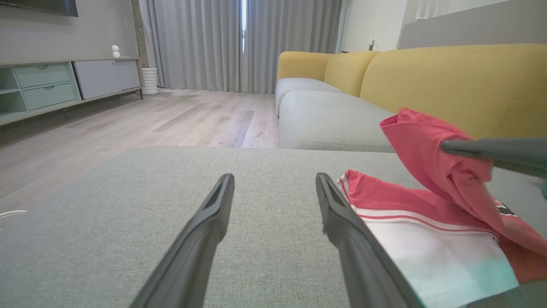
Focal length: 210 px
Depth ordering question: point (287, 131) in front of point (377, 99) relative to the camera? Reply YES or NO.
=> YES.
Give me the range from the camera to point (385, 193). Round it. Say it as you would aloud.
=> Twenty-six centimetres.
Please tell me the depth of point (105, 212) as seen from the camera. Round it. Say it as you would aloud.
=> Twenty-six centimetres.
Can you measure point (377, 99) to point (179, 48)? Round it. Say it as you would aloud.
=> Three hundred thirty-three centimetres.
